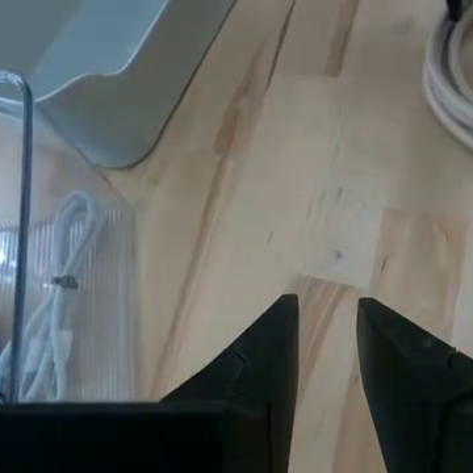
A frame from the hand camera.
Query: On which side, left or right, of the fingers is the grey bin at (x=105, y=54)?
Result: Left.
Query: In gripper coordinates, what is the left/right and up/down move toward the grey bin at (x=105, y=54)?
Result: Left 14.3 centimeters, then up 7.7 centimeters.
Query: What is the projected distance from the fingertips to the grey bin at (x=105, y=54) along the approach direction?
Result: 23.6 centimeters.
